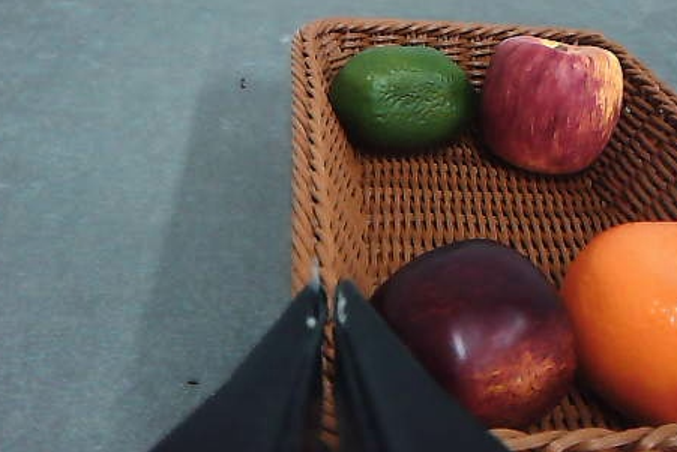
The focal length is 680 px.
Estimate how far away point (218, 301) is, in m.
0.296
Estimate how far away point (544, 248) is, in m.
0.328
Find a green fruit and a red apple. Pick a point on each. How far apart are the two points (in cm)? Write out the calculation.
Green fruit: pixel (400, 96), depth: about 35.5 cm
Red apple: pixel (550, 92), depth: about 33.8 cm
Gap in the image plane: about 7.3 cm
Depth gap = 35.5 - 33.8 = 1.7 cm
Total distance = sqrt(gap in the image plane^2 + depth gap^2) = sqrt(7.3^2 + 1.7^2) = 7.5 cm
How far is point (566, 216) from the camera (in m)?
0.348
